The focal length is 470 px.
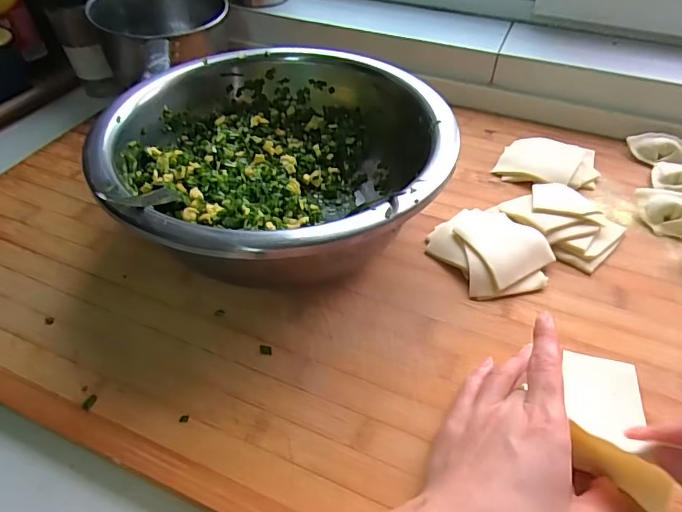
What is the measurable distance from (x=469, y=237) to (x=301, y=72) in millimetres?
228

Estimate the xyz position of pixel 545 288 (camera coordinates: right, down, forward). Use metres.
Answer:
(0.157, 0.025, 0.362)

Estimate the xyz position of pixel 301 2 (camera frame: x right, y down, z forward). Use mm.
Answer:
(-54, -351, 653)

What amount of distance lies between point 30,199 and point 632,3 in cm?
69.0

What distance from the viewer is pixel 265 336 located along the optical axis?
33.3 centimetres

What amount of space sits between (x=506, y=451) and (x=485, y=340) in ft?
0.354

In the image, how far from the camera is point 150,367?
1.040 feet

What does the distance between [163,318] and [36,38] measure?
504 mm

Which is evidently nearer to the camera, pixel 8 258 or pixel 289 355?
pixel 289 355

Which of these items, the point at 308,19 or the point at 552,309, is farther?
the point at 308,19

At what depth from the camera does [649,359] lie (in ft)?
1.045

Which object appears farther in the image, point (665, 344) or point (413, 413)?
point (665, 344)

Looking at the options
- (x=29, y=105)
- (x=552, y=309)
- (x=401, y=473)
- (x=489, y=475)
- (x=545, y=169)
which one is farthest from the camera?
(x=29, y=105)

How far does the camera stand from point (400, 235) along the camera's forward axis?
40.0 centimetres

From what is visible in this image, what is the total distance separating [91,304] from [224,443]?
0.516 ft

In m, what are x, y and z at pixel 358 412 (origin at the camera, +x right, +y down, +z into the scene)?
(0.011, 0.097, 0.292)

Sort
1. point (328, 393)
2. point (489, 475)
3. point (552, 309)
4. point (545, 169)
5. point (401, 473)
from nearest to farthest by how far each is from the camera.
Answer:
point (489, 475)
point (401, 473)
point (328, 393)
point (552, 309)
point (545, 169)

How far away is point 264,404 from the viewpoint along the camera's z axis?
0.299 m

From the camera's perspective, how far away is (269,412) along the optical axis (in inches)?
11.63

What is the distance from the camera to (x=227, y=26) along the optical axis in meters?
0.601

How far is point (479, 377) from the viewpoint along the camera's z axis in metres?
0.295

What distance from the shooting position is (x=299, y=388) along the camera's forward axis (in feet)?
1.000

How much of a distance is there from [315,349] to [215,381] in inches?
2.72
